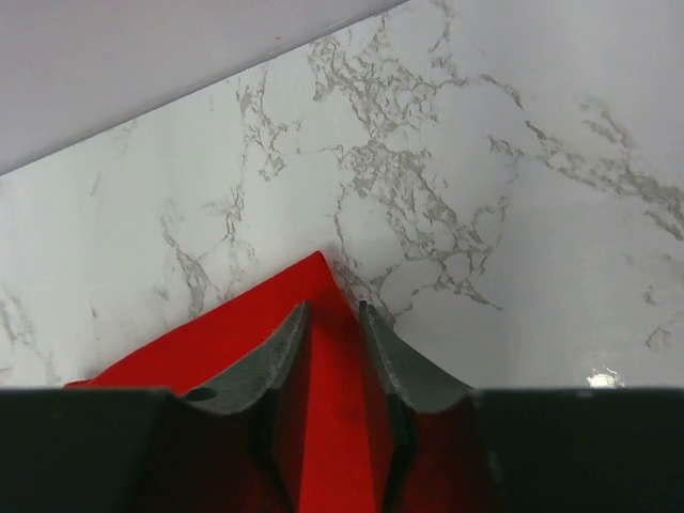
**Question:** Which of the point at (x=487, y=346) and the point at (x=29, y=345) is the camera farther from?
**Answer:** The point at (x=29, y=345)

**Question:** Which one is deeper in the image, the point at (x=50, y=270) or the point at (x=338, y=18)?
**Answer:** The point at (x=50, y=270)

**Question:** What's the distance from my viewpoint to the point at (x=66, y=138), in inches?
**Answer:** Approx. 8.6 in

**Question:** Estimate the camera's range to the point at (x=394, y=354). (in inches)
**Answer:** Approx. 3.8 in

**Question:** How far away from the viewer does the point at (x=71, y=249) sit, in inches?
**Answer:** Approx. 8.8 in

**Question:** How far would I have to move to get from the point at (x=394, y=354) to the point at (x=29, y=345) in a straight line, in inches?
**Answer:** Approx. 9.5 in

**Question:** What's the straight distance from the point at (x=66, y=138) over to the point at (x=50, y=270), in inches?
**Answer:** Approx. 2.9 in

